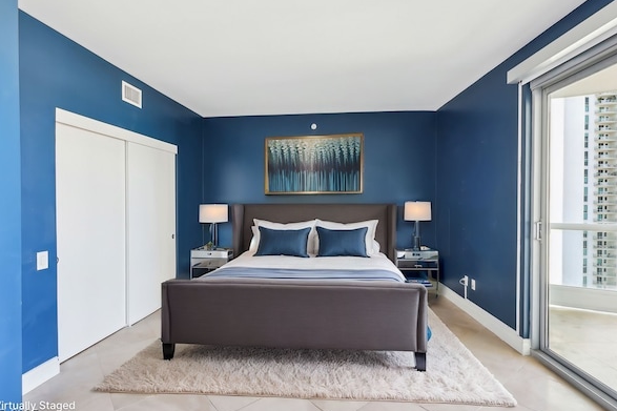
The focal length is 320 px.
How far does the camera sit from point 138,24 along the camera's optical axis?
7.68 ft

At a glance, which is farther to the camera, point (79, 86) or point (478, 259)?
point (478, 259)

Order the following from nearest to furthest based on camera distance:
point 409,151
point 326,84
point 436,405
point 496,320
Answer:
point 436,405, point 496,320, point 326,84, point 409,151

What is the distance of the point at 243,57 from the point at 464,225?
3.02m

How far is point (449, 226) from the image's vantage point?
13.8 ft

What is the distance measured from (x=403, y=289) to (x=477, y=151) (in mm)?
1970

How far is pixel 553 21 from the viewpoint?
2.23 meters

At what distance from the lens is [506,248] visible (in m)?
2.90

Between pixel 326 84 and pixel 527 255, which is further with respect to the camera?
pixel 326 84

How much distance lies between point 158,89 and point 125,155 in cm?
96

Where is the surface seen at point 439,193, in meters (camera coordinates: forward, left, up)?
(4.54, -1.87, 0.16)

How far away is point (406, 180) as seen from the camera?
471 cm

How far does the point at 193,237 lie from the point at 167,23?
3.05 metres

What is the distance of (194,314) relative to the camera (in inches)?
99.0

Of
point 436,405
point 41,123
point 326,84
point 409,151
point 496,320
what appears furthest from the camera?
point 409,151

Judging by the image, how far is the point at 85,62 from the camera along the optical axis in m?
2.75

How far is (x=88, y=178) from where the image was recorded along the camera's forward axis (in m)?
2.86

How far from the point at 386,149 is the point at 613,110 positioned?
2.69 meters

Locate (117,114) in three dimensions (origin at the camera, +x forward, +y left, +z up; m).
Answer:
(3.13, 1.84, 0.88)

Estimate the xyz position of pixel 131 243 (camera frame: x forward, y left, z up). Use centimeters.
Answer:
(343, 186, -40)

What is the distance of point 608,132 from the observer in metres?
2.28

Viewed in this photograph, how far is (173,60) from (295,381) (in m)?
2.88

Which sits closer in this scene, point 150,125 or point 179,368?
point 179,368
